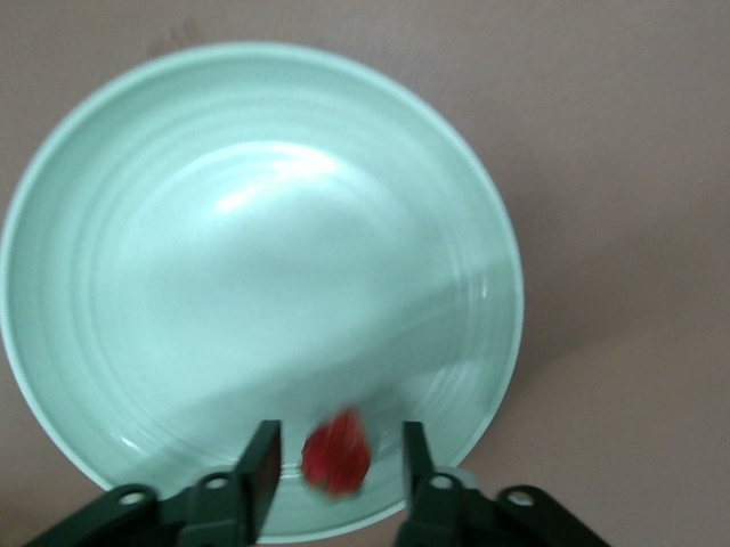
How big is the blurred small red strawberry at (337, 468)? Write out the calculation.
True size ≈ 2.9 cm
Edge pixels: (324, 424), (346, 495)
Size in the image = sqrt((346 - 324)^2 + (495 - 424)^2) = 74 px
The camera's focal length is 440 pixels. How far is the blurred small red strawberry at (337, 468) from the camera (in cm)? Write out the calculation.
Depth = focal length * true size / size in the image = 440 * 2.9 / 74 = 17.2 cm
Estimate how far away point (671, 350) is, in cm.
20.8
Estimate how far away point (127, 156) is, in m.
0.17
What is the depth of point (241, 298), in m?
0.19
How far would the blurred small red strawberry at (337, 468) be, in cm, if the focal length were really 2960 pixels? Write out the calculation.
Depth = focal length * true size / size in the image = 2960 * 2.9 / 74 = 116.0 cm
